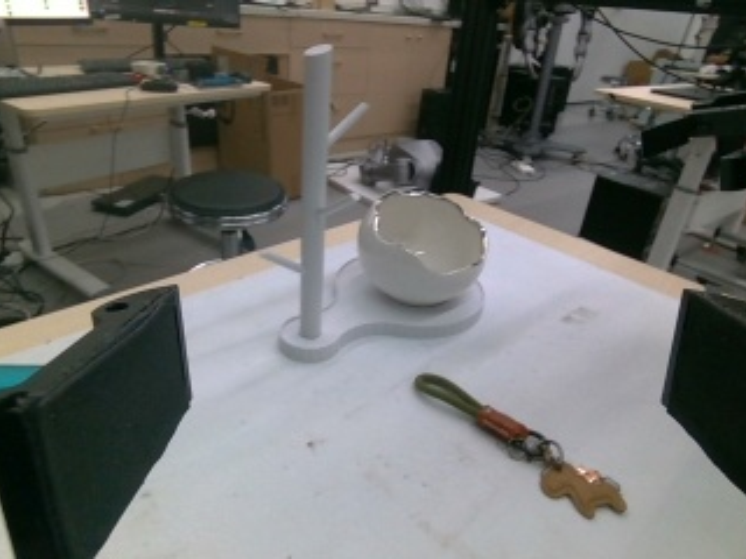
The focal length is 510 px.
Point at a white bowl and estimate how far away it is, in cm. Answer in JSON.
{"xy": [420, 238], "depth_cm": 56.1}
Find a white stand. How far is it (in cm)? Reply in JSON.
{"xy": [367, 313], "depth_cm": 51.4}
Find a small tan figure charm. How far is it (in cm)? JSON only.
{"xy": [569, 480], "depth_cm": 36.1}
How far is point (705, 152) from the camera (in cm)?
195.4
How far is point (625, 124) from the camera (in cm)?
494.2
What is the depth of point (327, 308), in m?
0.517
